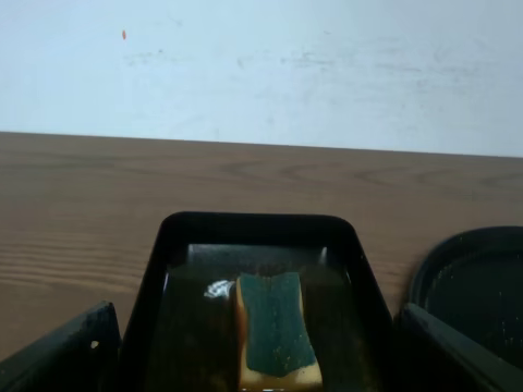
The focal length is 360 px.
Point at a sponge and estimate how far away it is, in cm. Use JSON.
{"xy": [279, 366], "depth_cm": 23.1}
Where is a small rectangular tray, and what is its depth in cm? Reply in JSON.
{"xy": [180, 355], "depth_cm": 26.3}
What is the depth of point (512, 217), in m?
0.458
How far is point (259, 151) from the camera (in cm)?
59.2
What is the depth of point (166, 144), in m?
0.599
